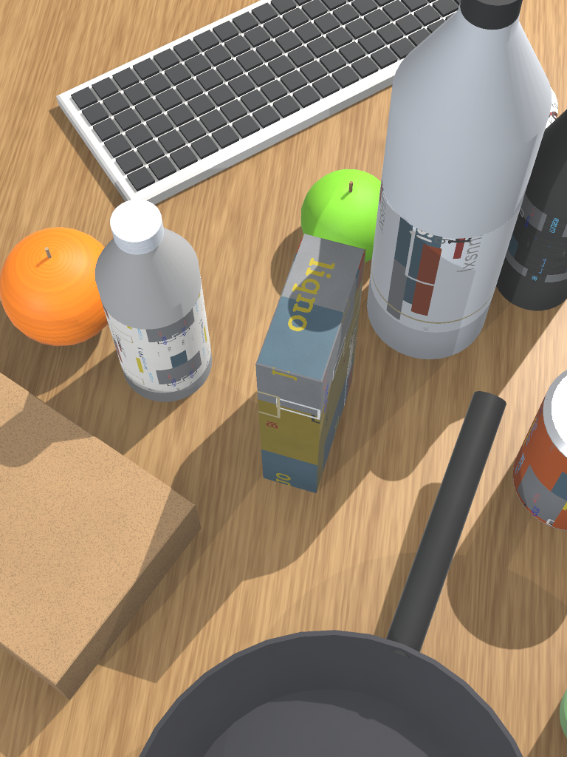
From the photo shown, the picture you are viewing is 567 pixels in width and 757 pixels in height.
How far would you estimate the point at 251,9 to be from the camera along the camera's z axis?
0.928 m

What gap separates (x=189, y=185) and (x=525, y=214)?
27.2 cm

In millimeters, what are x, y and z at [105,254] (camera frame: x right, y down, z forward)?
(-109, -76, 671)

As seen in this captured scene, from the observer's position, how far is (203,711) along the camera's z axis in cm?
65.6

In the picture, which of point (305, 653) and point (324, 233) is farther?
point (324, 233)

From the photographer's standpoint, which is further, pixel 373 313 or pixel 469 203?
pixel 373 313

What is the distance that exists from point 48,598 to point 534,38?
61.2 centimetres

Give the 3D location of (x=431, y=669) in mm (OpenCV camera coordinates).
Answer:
(88, 173, 652)

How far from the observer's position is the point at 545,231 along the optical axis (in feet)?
2.375

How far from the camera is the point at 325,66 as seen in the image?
0.897 metres

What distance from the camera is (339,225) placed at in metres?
0.777

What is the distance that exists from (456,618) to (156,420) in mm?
246

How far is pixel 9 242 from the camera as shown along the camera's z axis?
0.841m

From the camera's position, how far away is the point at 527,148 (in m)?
0.596

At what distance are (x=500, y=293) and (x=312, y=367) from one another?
0.882 feet

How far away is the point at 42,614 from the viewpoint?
0.662m

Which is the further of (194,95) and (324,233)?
(194,95)

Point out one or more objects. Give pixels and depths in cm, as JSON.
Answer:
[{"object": "box", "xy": [308, 361], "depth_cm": 60.0}]
